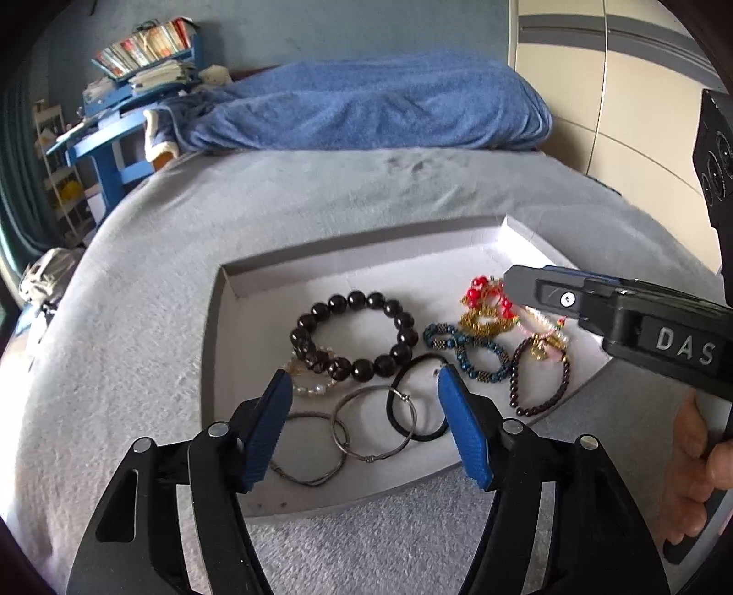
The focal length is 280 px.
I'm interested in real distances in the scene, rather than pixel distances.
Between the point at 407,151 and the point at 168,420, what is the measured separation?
751mm

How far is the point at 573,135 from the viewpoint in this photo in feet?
3.420

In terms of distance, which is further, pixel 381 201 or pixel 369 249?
pixel 381 201

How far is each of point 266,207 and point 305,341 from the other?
0.920 feet

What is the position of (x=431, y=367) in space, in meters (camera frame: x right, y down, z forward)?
(0.043, 0.043, 0.178)

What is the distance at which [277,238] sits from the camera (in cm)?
31.1

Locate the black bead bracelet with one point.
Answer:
[355,334]

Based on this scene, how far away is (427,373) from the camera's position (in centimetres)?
17.5

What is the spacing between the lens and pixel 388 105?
70.6cm

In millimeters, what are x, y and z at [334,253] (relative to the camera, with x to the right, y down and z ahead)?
(-27, -42, 238)

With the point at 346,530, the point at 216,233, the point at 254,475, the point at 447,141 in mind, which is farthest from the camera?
the point at 447,141

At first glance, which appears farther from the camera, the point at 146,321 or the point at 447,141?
the point at 447,141

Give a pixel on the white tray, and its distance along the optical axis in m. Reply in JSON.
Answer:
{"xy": [220, 321], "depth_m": 0.180}

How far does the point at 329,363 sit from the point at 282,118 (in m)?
0.822

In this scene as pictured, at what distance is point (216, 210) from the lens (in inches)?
15.03

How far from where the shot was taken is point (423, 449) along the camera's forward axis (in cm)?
13.8

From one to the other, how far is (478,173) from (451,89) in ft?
1.621

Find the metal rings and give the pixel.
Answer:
(374, 424)

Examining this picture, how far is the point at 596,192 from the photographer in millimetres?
536

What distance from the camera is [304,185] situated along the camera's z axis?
1.435 feet
